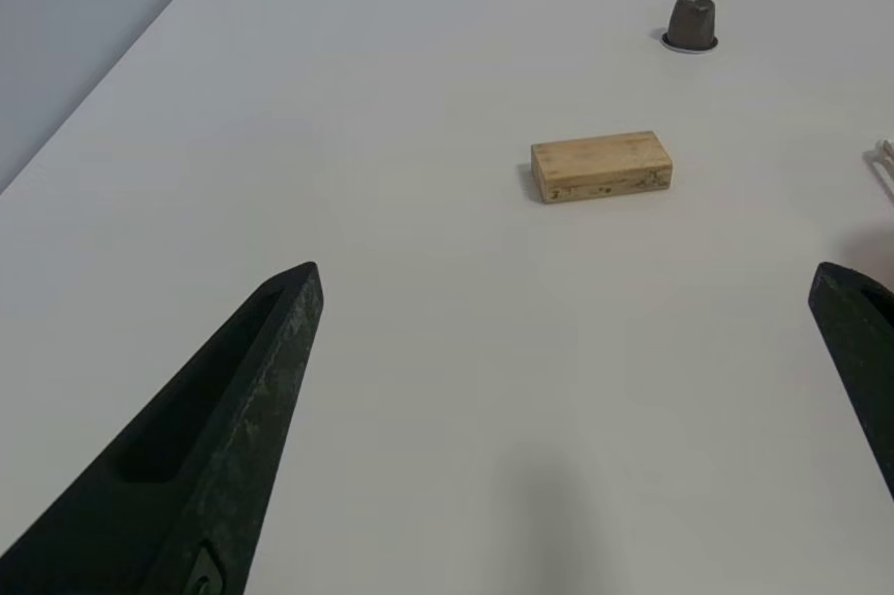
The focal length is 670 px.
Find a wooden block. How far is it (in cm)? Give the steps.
Location: (597, 166)
Endpoints: (533, 175), (669, 158)
Span in pixels = sqrt((669 - 533)**2 + (175 - 158)**2) = 137 px
Actual span ~ 6.3 cm
Depth = focal length * actual span / span in pixels = 670 * 6.3 / 137 = 30.8 cm
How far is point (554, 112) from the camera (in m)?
0.365
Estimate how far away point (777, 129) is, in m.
0.350
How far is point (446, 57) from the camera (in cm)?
41.9
